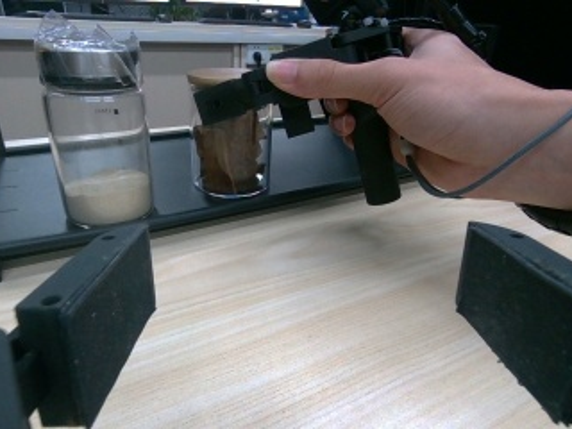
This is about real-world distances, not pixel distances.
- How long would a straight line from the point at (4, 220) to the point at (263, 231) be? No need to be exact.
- approx. 7 inches
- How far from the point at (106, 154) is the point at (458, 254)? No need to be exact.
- approx. 9 inches
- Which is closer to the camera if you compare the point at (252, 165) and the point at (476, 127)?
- the point at (476, 127)
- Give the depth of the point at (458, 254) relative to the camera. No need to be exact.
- approx. 10 inches
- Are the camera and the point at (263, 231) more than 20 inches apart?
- nope
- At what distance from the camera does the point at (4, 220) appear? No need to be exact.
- approx. 10 inches
